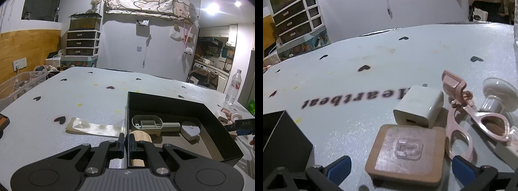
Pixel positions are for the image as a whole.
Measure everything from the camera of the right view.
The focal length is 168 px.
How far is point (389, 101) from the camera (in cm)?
24.5
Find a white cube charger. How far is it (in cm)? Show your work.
Pixel: (419, 106)
Edges: (398, 103), (441, 108)
Apparent size = √((441 − 398)² + (108 − 103)²) = 43 px
Actual size ≈ 5.1 cm
Distance = focal length × actual size / apparent size = 168 × 5.1 / 43 = 19.9 cm
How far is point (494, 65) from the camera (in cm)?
27.5
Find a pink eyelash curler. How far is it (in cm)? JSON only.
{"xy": [451, 121], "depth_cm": 18.5}
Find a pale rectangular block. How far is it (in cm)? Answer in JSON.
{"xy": [516, 148], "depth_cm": 13.2}
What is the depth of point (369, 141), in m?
0.199
